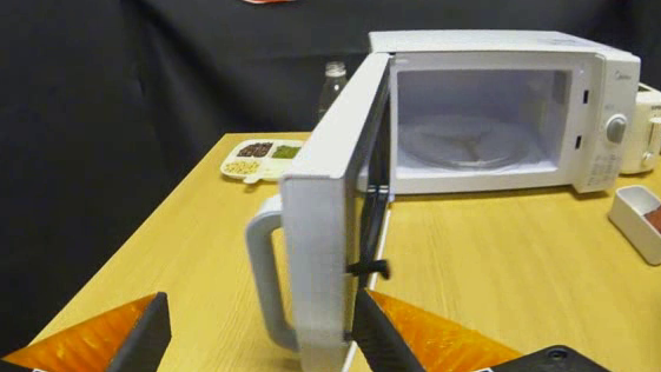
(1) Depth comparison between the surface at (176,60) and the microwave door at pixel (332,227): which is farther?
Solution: The surface at (176,60) is the farther one.
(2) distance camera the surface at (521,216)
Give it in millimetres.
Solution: I'd say 488 mm.
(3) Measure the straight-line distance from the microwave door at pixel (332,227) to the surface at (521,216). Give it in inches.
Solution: roughly 16.2 in
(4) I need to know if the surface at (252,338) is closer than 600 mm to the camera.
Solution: Yes.
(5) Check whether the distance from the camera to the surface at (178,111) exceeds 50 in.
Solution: No.
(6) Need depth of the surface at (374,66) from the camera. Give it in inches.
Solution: 14.8 in from the camera.
